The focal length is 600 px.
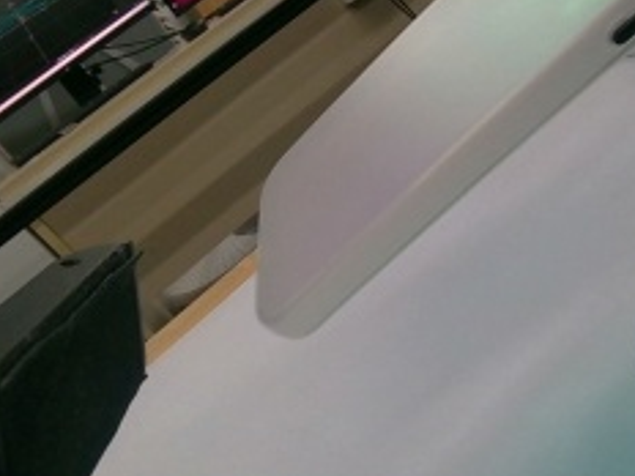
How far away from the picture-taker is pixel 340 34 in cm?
152.0

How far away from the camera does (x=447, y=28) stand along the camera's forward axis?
0.502ft

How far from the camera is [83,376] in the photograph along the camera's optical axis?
7.9 cm

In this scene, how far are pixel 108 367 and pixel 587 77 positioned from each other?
9.2 cm

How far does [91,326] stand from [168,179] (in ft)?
4.637

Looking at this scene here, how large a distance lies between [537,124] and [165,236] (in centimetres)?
142.9

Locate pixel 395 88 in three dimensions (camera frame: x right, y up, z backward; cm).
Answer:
(2.0, 3.9, -15.4)

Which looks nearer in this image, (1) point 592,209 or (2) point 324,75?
(1) point 592,209

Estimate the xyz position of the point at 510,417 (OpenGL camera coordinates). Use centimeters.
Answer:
(6.9, -6.4, -21.1)

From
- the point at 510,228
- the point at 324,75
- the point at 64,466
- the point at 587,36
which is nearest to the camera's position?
the point at 64,466

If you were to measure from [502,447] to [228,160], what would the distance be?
1344 millimetres

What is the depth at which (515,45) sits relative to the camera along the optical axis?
0.384 feet

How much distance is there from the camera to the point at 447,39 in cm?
14.8

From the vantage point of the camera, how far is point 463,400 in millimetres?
231

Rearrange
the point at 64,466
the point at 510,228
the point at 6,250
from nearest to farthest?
the point at 64,466 < the point at 510,228 < the point at 6,250

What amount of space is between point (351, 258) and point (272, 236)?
4.2cm

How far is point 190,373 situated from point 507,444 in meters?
0.236

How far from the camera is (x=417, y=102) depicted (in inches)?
5.46

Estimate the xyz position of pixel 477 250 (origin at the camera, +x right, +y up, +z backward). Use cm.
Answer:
(8.2, -0.6, -30.2)

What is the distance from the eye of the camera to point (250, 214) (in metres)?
1.547

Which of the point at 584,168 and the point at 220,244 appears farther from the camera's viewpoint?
the point at 220,244

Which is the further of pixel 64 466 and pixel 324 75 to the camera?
pixel 324 75

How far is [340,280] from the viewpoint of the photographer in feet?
0.413
